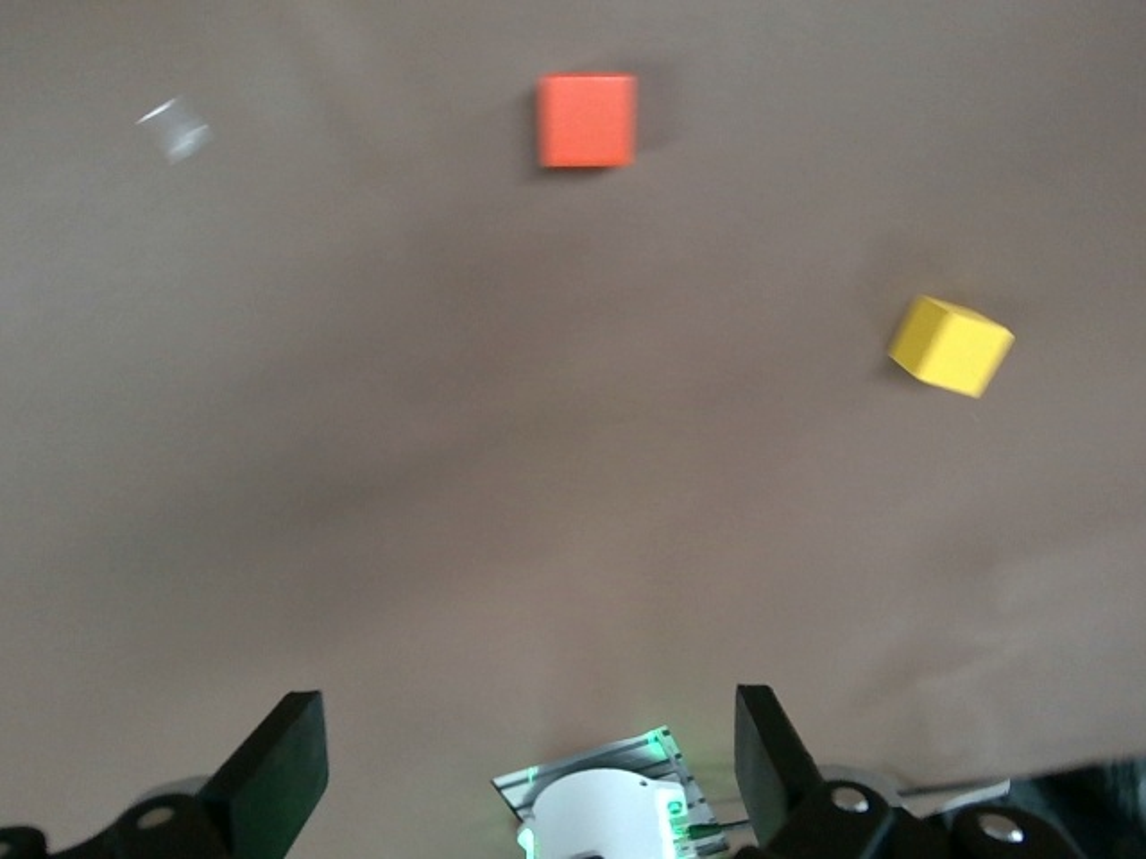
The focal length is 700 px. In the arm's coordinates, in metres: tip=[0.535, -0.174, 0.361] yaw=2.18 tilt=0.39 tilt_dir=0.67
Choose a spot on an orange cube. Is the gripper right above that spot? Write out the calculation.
Orange cube: at (588, 122)
Spot straight below the gripper: (548, 284)
Gap right in the image ≈ 0.028 m
Gap up in the image ≈ 0.108 m
Image right, in the arm's axes = (cos(yaw), sin(yaw)) = (cos(2.18), sin(2.18)) = (-0.572, 0.820)
Image up, in the arm's axes = (-sin(yaw), cos(yaw)) = (-0.820, -0.572)
Move = gap right × image right + gap up × image up = 0.028 × (-0.572, 0.820) + 0.108 × (-0.820, -0.572) = (-0.105, -0.039) m
Goal = tip + move = (0.535, -0.174) + (-0.105, -0.039) = (0.430, -0.213) m
Distance to move = √((-0.105)² + (-0.039)²) = 0.112 m
Lined up (within 0.02 m)? 0.112 ≥ 0.02, so no
